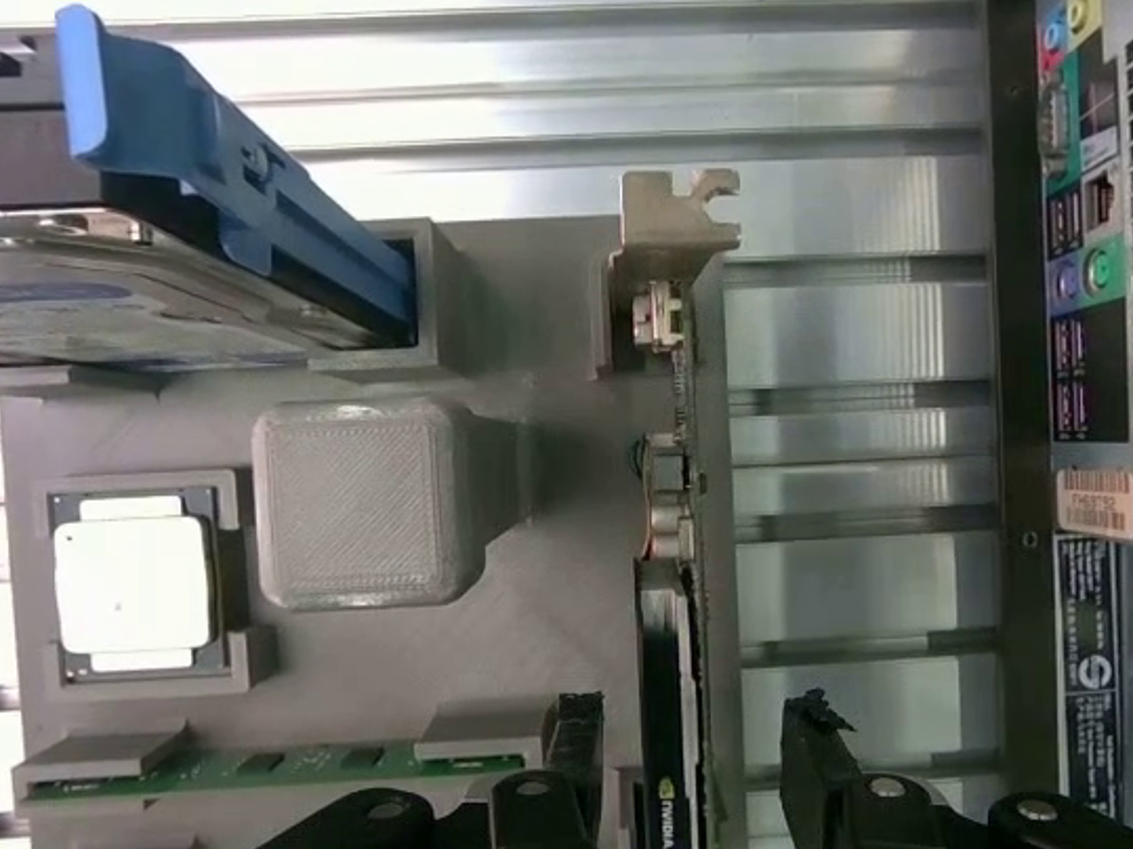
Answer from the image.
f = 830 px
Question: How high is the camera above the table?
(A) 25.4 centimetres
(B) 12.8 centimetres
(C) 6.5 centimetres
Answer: A

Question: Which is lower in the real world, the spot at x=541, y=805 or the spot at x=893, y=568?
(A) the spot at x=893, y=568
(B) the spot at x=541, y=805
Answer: A

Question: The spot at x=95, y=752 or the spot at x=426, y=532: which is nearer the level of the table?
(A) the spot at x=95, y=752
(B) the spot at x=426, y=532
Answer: A

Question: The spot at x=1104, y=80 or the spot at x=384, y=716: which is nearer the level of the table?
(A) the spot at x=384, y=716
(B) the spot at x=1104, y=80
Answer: A

